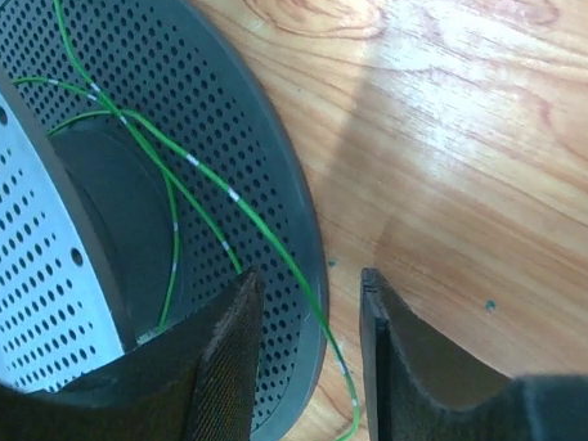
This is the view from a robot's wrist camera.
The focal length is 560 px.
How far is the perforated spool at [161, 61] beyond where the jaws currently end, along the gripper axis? 2.3 inches.
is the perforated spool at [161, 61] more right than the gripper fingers No.
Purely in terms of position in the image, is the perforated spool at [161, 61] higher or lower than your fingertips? Higher.
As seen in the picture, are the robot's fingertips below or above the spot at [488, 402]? Above.
